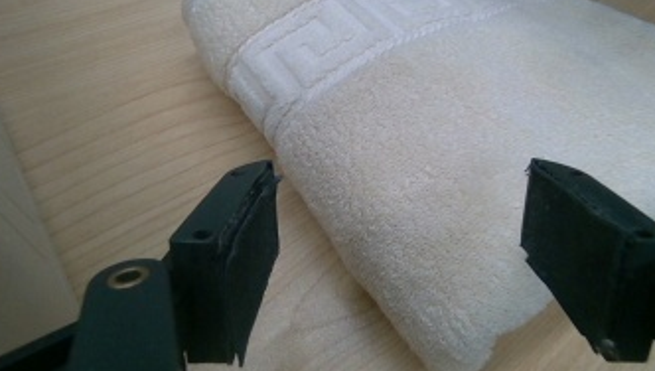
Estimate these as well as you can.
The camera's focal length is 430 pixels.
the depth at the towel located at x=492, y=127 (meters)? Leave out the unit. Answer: 0.143
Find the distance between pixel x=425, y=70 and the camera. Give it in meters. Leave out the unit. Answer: 0.156
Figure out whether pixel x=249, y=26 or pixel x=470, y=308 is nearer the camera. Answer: pixel x=470, y=308
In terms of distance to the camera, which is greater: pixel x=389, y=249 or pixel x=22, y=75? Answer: pixel x=22, y=75
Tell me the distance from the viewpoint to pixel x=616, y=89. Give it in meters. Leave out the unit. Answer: 0.157
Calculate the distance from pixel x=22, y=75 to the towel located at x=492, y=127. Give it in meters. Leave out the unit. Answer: 0.216
